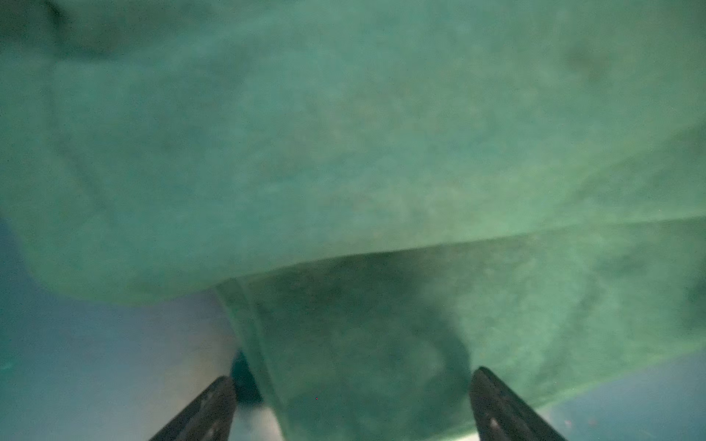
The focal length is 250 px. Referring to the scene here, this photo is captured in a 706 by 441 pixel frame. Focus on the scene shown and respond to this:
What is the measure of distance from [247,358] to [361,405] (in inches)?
1.88

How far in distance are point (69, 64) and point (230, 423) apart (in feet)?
0.399

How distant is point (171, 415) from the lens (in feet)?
0.315

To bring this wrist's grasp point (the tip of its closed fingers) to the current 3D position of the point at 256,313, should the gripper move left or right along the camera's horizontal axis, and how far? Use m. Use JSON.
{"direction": "left", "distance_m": 0.034}

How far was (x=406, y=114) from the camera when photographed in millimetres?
79

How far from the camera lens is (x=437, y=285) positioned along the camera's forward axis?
0.314ft

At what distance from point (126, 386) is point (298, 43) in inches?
5.20

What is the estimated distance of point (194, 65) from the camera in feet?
0.257

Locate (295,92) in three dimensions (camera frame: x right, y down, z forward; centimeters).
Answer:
(-1.7, -4.1, 7.9)

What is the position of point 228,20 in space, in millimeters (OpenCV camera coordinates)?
(-37, -61, 77)

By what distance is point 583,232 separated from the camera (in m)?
0.093

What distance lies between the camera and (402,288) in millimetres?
96

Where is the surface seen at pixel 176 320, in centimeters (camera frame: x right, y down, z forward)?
(-6.6, 3.2, 9.4)

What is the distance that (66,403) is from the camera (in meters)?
0.094

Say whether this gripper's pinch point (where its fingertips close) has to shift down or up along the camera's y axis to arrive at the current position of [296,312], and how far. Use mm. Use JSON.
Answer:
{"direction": "up", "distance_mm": 21}

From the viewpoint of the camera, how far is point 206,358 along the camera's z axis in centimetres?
9.5

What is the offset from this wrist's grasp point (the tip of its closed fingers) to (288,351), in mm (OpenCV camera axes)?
(-22, -7, 1)

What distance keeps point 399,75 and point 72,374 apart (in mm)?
156

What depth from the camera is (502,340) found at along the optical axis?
0.320 feet

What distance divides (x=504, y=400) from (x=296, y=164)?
9.3cm

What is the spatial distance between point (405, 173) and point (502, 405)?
0.231 ft

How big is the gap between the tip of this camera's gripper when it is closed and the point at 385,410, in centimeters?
2.3
